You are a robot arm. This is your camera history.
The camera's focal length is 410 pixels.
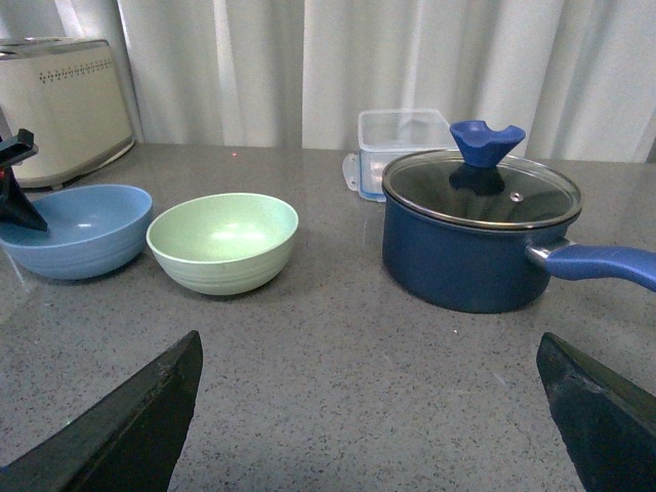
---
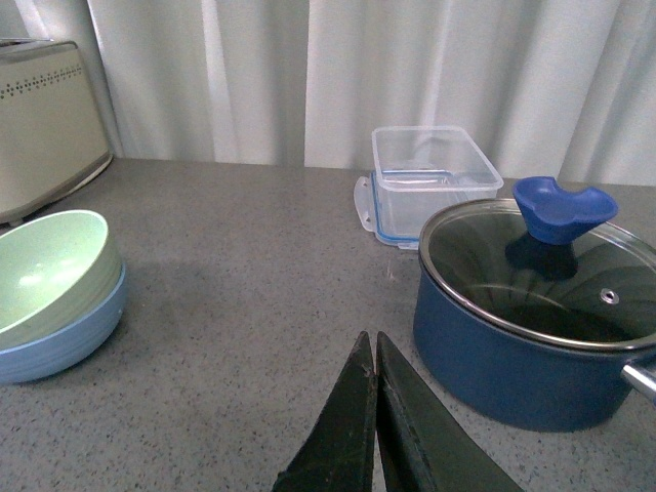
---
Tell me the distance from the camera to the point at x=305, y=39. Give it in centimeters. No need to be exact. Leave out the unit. 56
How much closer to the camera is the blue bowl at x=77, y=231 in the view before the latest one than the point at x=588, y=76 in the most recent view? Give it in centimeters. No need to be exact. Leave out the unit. 9
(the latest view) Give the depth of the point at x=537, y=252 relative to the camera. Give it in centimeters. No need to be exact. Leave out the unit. 26
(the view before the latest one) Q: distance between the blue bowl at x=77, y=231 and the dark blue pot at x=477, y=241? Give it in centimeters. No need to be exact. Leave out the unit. 40
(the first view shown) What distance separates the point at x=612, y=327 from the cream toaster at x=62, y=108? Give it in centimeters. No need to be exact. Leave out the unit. 69
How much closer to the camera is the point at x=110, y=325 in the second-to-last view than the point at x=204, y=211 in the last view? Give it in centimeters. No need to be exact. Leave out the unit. 19
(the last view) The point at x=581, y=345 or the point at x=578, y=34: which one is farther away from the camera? point at x=578, y=34
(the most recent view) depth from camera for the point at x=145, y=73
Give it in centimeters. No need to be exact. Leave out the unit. 59
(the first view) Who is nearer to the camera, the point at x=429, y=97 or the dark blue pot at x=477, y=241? dark blue pot at x=477, y=241
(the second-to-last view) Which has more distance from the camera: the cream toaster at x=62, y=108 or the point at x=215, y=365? cream toaster at x=62, y=108
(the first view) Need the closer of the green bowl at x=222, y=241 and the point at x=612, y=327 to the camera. point at x=612, y=327
